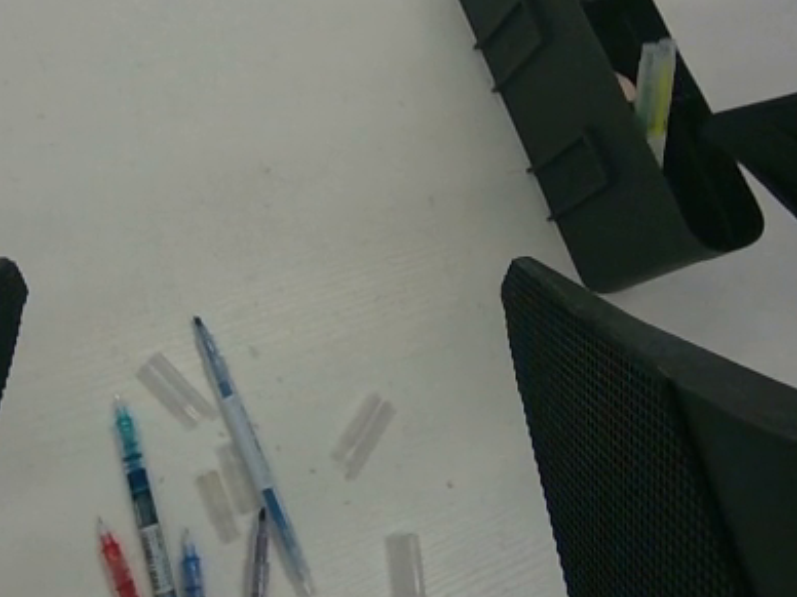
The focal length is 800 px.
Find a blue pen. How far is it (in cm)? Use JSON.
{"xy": [237, 421], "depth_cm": 40.0}
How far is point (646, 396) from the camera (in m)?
0.09
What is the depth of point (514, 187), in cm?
50.2
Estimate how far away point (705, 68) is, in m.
0.58
